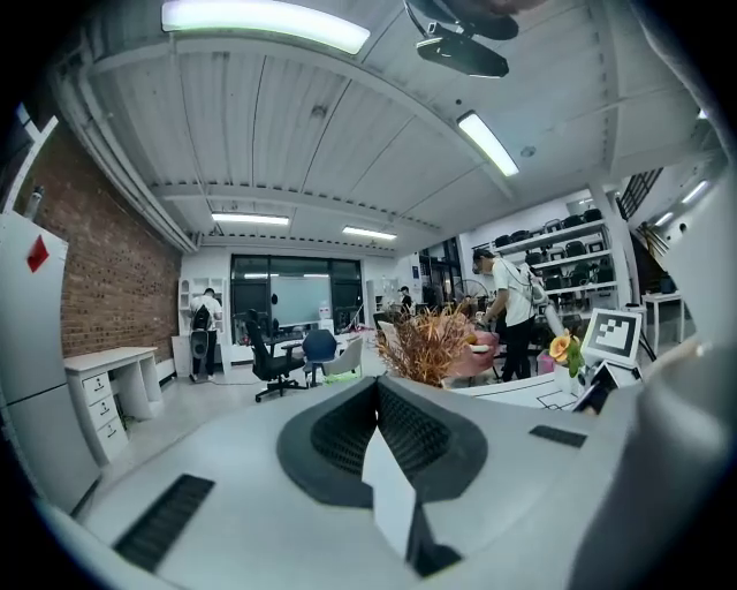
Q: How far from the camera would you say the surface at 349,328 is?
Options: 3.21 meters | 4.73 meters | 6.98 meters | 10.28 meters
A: 4.73 meters
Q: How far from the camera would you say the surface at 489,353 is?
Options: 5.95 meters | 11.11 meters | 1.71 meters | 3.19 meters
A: 1.71 meters
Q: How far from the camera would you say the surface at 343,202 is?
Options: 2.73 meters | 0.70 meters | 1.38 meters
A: 2.73 meters
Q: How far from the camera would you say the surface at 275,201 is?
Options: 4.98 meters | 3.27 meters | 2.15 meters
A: 2.15 meters
